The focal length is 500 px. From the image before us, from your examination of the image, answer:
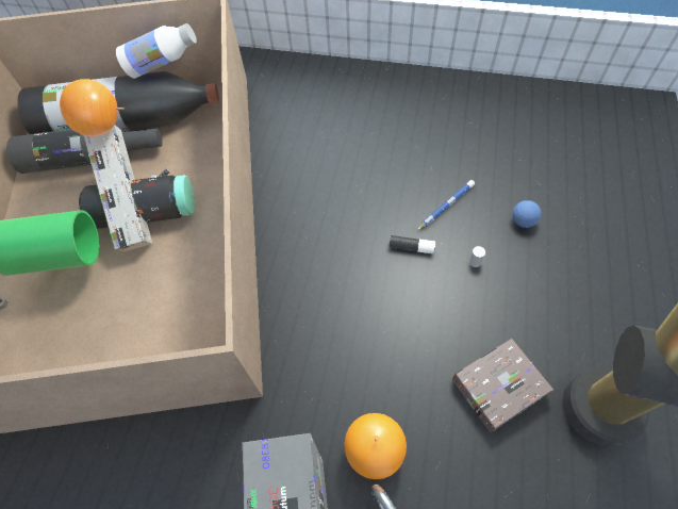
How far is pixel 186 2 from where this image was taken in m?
0.79

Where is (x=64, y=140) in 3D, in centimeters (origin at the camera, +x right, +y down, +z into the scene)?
(-43.6, -18.2, 79.2)

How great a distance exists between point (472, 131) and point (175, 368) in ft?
2.01

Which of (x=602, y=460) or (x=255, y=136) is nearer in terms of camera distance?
(x=602, y=460)

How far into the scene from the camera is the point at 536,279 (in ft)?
2.31

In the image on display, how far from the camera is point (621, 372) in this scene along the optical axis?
48.6cm

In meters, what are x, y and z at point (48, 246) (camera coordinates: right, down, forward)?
(-0.373, -0.010, 0.641)

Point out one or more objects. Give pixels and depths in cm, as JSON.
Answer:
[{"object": "ball", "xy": [526, 213], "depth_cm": 71.7}, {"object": "bottle", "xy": [154, 49], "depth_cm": 76.7}, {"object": "box", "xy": [501, 384], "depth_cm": 60.3}, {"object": "pen", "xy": [447, 203], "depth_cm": 76.3}]

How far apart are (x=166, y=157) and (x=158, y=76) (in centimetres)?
13.0

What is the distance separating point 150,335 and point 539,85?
774 millimetres

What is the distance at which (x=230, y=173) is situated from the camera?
612 mm

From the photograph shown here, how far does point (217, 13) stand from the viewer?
0.81 meters

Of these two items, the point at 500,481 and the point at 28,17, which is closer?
the point at 500,481

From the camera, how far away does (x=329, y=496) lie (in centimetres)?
57.3

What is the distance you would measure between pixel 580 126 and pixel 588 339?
388 millimetres

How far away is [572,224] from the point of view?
747 mm

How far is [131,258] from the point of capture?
744mm
